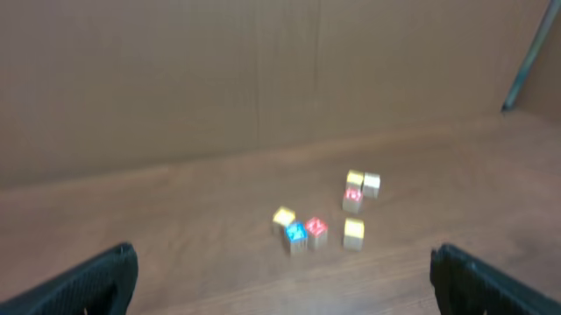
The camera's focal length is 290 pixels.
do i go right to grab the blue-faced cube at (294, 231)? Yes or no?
Yes
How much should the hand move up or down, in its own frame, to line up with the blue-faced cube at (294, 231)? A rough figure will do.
Down: 237 millimetres
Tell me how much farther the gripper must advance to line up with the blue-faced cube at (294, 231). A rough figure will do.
Roughly 291 millimetres
